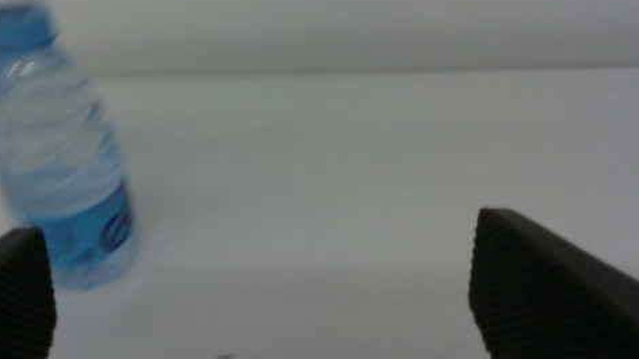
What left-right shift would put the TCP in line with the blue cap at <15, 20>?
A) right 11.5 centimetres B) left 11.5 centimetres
B)
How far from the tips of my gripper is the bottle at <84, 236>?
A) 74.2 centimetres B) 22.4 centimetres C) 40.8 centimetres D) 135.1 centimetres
B)
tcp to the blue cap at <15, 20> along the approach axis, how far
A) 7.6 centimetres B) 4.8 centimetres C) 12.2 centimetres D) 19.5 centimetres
D)
